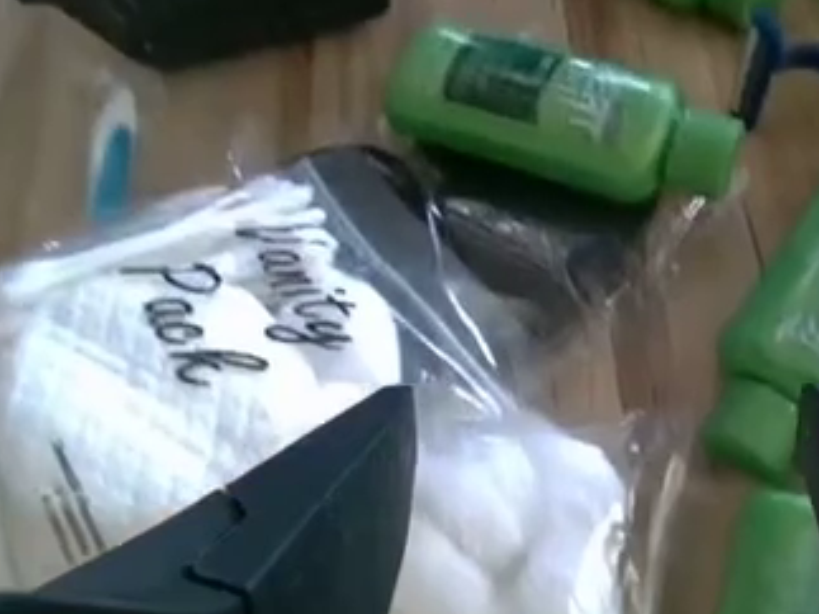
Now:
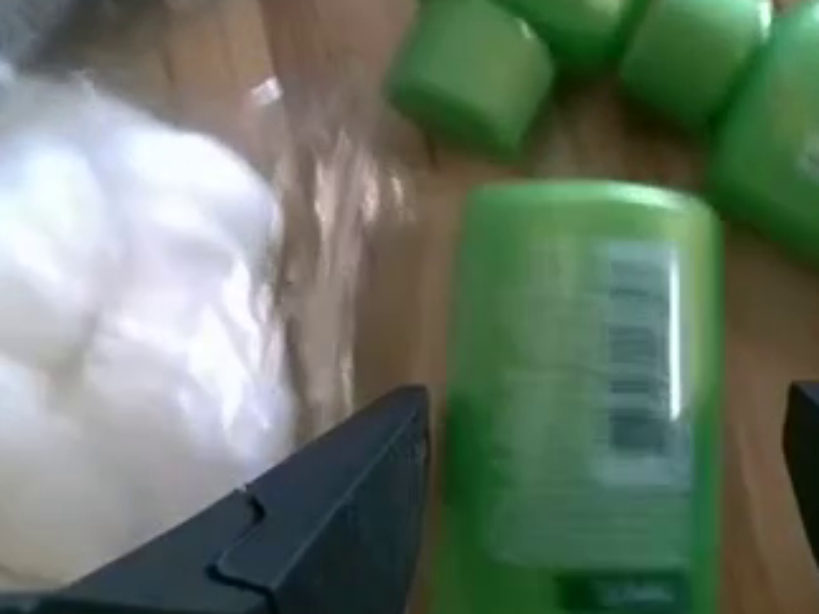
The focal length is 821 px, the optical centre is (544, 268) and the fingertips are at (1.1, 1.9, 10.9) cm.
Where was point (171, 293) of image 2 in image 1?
[566, 539]
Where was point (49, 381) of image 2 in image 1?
[494, 584]
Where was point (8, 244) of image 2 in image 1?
[483, 497]
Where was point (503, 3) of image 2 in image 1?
[781, 392]
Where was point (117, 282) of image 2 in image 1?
[539, 529]
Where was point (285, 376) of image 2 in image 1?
[622, 609]
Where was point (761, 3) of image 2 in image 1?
out of view
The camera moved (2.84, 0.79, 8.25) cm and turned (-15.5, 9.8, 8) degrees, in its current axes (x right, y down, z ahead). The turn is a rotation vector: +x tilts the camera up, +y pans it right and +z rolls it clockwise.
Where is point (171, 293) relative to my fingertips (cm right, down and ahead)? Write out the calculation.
In image 1: (566, 539)
Lens distortion: small
Corrected for the turn = (566, 539) rotated by (15.5, -9.8, -8) degrees = (448, 313)
Disparity in x = 448 - 171 = 277 px
Pixels from centre = 448 - 544 = -96 px
Depth = (focal length × move right - pixels from centre × move ahead) / disparity = (821 × 2.84 - (-96) × 8.25) / 277 = (2331.64 - (-792)) / 277 = 3123.64 / 277 = 11.3 cm
Right of the camera = (x - centre x) × depth / focal length = (171 - 544) × 11.3 / 821 = -5.1 cm
Down from the camera = (y - centre y) × depth / focal length = (293 - 268) × 11.3 / 821 = 0.3 cm
Offset = (right, down, depth) - fingertips = (-5.1, 0.3, 11.3) - (1.1, 1.9, 10.9) = (-6.2, -1.6, 0.4) cm
Between the fingers? no
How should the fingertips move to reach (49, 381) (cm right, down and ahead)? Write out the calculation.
In image 1: (494, 584)
Lens distortion: small
Corrected for the turn = (494, 584) rotated by (15.5, -9.8, -8) degrees = (386, 365)
Disparity in x = 386 - 49 = 337 px
Pixels from centre = 386 - 544 = -158 px
Depth = (focal length × move right - pixels from centre × move ahead) / disparity = (821 × 2.84 - (-158) × 8.25) / 337 = (2331.64 - (-1303.5)) / 337 = 3635.14 / 337 = 10.8 cm
Right of the camera = (x - centre x) × depth / focal length = (49 - 544) × 10.8 / 821 = -6.5 cm
Down from the camera = (y - centre y) × depth / focal length = (381 - 268) × 10.8 / 821 = 1.5 cm
Offset = (right, down, depth) - fingertips = (-6.5, 1.5, 10.8) - (1.1, 1.9, 10.9) = (-7.6, -0.4, -0.1) cm
Between the fingers? no
